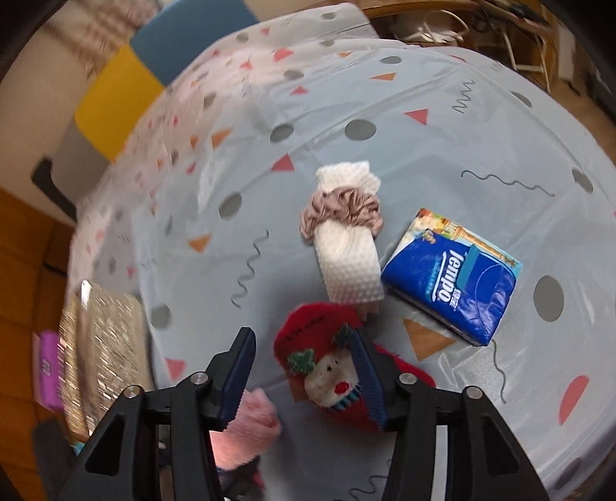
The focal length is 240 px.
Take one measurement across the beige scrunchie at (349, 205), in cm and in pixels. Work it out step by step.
Physical size ≈ 5.0 cm
Edge pixels: (300, 215), (379, 210)
Apparent size = √((379 - 300)² + (215 - 210)²) = 79 px
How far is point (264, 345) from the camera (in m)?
0.169
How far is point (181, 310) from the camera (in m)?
0.219
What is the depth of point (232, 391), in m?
0.074
